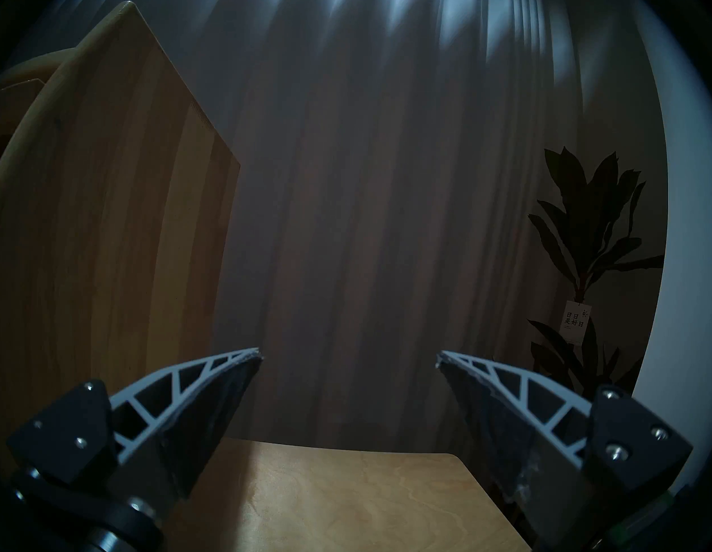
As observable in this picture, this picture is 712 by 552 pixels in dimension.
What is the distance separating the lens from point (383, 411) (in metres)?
0.996

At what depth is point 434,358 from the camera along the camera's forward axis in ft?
3.311

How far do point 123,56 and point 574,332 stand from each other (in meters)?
1.056

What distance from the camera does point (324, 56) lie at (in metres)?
0.911

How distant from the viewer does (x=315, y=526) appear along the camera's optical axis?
0.858 feet

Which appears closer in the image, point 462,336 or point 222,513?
point 222,513

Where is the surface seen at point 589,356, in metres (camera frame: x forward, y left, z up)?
(0.736, -0.710, -0.245)

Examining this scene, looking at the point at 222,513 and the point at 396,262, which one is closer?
the point at 222,513

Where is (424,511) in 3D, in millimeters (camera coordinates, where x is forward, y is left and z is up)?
(308, -89, -300)

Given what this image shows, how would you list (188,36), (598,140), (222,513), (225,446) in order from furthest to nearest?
(598,140)
(188,36)
(225,446)
(222,513)

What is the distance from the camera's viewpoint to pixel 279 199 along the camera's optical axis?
91.2 cm

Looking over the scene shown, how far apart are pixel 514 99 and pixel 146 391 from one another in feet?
4.528

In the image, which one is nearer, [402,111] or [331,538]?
[331,538]

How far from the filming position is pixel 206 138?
0.234 metres

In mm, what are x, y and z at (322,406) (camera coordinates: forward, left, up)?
(965, 119, -469)

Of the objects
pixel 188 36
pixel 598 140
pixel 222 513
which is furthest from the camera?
pixel 598 140

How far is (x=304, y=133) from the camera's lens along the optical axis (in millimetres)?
915

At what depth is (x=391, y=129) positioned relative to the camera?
0.945m

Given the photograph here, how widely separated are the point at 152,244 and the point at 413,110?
3.378ft

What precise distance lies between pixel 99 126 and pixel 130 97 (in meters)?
0.029

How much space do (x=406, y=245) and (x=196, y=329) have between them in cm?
77.3

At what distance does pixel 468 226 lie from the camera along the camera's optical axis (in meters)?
0.996

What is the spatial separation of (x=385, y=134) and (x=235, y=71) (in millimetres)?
582
